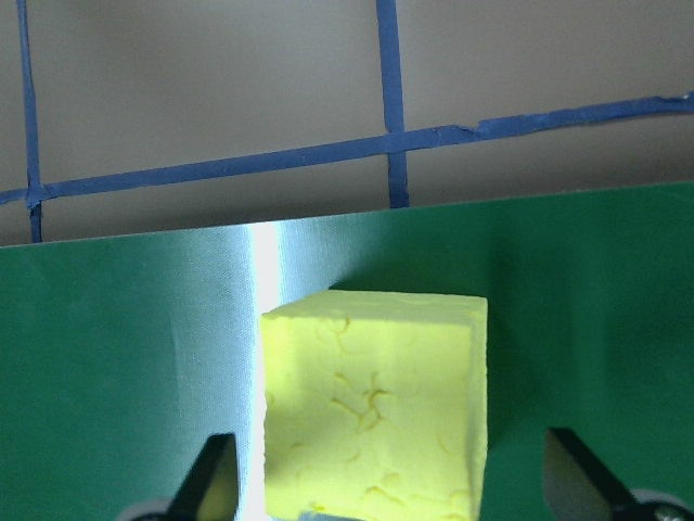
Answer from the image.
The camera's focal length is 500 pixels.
[INFO] block (x, y): 374,408
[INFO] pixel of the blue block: No blue block in view
